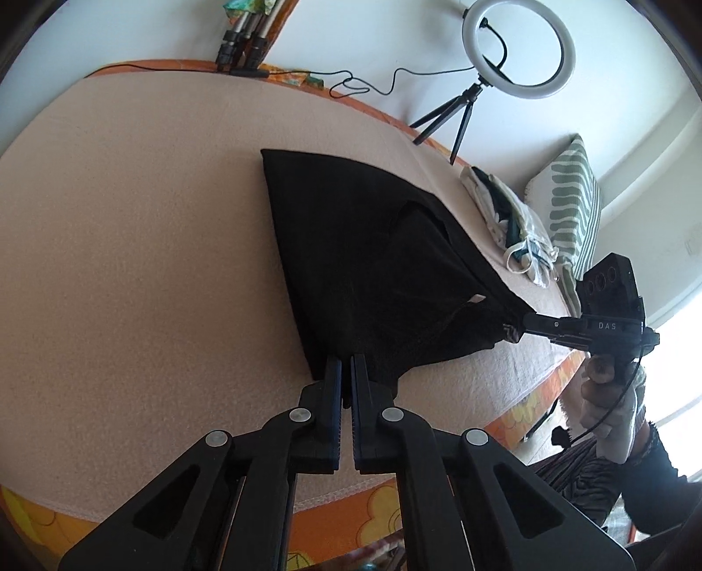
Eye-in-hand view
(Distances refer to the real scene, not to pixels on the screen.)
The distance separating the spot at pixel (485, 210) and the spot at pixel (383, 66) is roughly 361 mm.
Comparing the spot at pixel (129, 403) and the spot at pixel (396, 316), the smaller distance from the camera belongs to the spot at pixel (129, 403).
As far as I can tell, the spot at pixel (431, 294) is 191 mm from the camera.
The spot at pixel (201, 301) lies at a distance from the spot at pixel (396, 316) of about 122 mm.
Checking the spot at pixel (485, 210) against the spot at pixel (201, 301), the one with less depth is the spot at pixel (201, 301).
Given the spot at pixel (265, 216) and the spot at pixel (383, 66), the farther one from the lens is the spot at pixel (383, 66).
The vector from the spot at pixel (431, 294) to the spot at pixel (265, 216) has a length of 134 mm.
